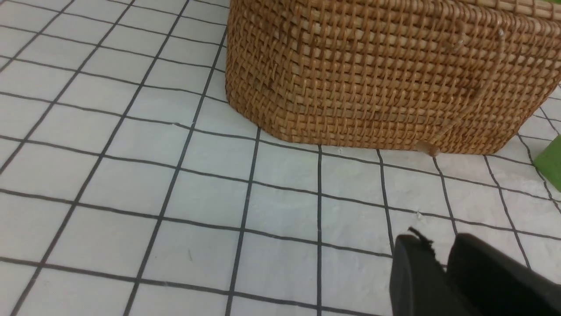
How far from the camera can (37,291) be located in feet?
0.623

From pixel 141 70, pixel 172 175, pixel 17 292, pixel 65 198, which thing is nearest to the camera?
pixel 17 292

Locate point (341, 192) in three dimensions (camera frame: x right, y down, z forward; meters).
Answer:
(0.041, 0.020, 0.275)

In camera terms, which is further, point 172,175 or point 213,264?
point 172,175

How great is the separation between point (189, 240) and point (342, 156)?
0.133 meters

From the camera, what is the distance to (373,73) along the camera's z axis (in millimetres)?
262

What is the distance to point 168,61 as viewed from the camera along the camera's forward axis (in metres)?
0.334

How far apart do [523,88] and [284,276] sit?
22.0cm

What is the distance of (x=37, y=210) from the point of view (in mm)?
219

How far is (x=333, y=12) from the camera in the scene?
23.2 centimetres

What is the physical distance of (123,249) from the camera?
21.4cm

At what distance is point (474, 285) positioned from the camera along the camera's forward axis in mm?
98

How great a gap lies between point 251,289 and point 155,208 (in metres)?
0.075

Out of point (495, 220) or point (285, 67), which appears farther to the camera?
point (495, 220)

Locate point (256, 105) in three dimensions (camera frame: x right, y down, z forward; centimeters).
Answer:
(-1.9, -4.3, 29.0)

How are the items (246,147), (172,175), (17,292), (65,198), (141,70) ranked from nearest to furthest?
(17,292) → (65,198) → (172,175) → (246,147) → (141,70)

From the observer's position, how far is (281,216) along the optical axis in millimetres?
250

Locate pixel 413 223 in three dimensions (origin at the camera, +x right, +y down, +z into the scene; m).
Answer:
(0.089, 0.041, 0.270)

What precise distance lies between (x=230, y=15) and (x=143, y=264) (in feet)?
0.622

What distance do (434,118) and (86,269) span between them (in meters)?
0.248

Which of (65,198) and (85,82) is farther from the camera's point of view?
(85,82)

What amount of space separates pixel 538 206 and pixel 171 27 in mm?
349

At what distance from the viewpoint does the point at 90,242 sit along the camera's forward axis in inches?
8.37
